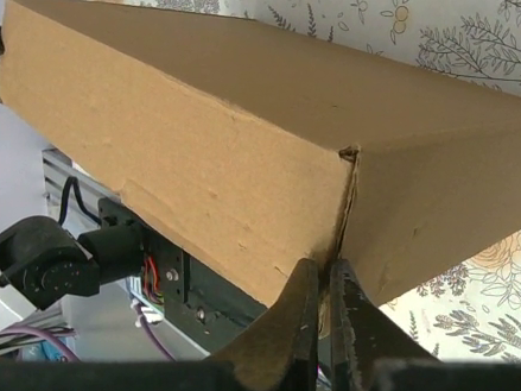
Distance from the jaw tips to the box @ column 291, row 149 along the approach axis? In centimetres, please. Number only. 2.1
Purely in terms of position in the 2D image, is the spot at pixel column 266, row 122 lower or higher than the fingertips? Higher.
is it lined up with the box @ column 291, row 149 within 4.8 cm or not Yes.
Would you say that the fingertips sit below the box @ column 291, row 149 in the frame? Yes.
